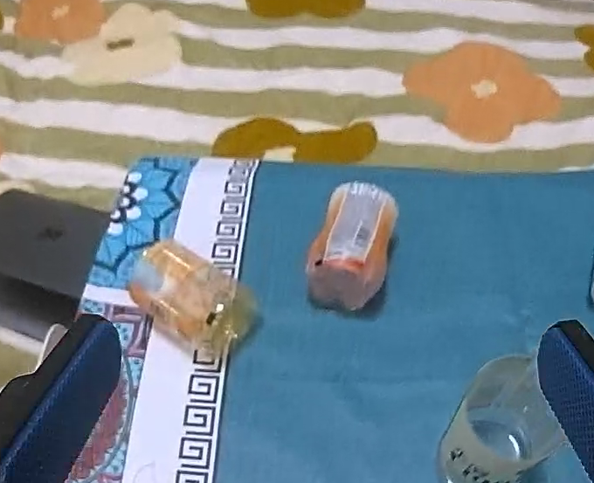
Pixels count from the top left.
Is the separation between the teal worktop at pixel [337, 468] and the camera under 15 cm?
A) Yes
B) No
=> B
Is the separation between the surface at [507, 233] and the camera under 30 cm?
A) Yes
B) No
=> B
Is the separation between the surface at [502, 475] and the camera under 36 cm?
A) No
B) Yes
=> B
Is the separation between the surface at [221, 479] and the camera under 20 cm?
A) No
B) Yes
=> A
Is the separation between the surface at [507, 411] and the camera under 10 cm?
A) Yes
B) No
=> B
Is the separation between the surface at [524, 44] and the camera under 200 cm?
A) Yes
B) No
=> A
